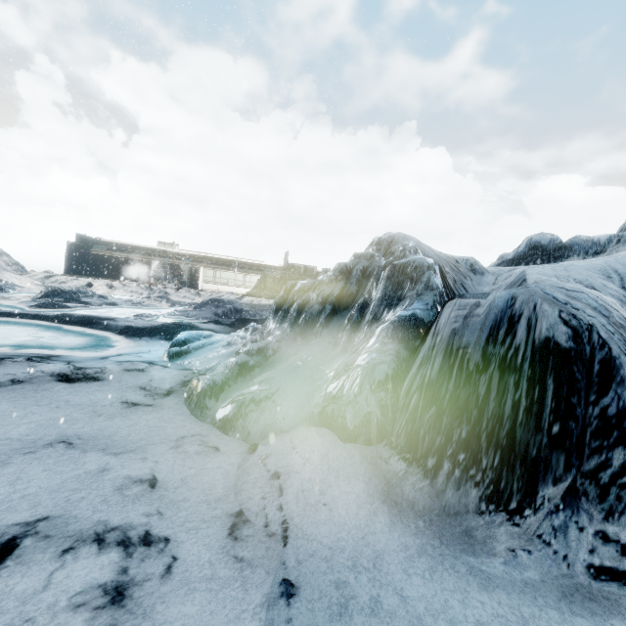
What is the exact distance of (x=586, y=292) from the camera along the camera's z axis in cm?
381

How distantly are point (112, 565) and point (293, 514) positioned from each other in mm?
1876

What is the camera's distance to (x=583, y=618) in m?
2.30

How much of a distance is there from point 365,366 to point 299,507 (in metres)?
2.25

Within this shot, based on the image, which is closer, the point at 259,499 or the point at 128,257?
the point at 259,499

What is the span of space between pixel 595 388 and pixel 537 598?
193 centimetres

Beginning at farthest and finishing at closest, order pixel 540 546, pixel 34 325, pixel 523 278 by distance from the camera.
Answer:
pixel 34 325
pixel 523 278
pixel 540 546

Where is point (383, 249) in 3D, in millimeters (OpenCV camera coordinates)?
(2241, -1994, 9891)

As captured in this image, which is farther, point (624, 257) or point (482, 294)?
point (624, 257)

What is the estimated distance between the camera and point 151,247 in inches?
1523

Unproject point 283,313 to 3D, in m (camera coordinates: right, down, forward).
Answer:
(-0.80, 0.01, 8.39)

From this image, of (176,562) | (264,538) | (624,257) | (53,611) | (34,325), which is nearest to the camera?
(53,611)

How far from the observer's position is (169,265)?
142ft

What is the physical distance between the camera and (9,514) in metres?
3.48

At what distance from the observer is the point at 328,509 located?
3877 millimetres

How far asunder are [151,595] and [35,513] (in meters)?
1.89

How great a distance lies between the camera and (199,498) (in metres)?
4.13

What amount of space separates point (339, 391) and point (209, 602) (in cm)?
313

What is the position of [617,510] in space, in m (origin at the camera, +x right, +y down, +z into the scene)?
(2.61, 1.69, 2.68)

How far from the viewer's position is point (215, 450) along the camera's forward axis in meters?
5.42

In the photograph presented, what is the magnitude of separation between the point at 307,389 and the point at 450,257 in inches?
302

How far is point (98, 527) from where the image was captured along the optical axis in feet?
11.1

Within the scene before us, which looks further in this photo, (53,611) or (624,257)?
(624,257)
